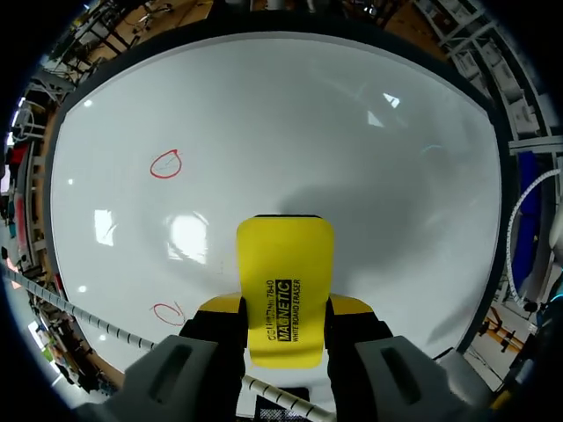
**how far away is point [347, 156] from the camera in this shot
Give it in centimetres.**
The depth is 14.5 cm.

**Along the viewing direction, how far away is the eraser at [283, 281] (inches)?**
The depth is 3.3 in.

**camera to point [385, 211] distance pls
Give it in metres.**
It's about 0.150 m away.

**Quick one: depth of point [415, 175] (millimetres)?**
I'd estimate 148 mm.

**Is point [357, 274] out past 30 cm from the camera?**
no

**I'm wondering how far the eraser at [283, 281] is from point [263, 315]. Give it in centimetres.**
Close to 2.3 cm.

